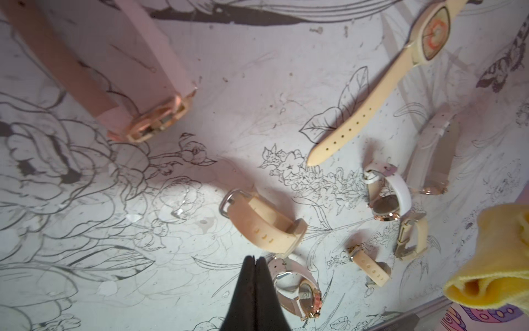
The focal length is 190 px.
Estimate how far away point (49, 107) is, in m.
0.080
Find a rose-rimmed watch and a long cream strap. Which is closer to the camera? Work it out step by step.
Rose-rimmed watch: pixel (414, 219), depth ≈ 21.4 cm
Long cream strap: pixel (350, 129), depth ≈ 13.8 cm
Depths: 13.8 < 21.4
Answer: long cream strap
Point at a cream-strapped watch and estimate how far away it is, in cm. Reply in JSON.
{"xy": [430, 30], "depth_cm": 13.5}
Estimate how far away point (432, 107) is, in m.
0.181
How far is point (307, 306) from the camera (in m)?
0.181
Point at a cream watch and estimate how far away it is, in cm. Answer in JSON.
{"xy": [390, 207], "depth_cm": 17.1}
